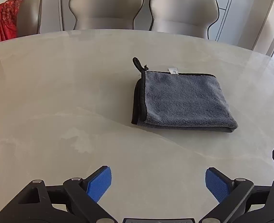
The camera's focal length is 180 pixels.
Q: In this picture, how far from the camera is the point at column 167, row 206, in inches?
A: The point at column 167, row 206 sits about 9.3 inches away.
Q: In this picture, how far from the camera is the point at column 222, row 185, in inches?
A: The point at column 222, row 185 sits about 3.9 inches away.
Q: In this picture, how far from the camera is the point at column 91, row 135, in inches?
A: The point at column 91, row 135 sits about 12.5 inches away.
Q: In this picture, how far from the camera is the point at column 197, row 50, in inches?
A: The point at column 197, row 50 sits about 22.4 inches away.
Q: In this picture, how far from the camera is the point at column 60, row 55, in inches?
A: The point at column 60, row 55 sits about 19.6 inches away.
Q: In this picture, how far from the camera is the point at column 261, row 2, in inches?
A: The point at column 261, row 2 sits about 39.2 inches away.
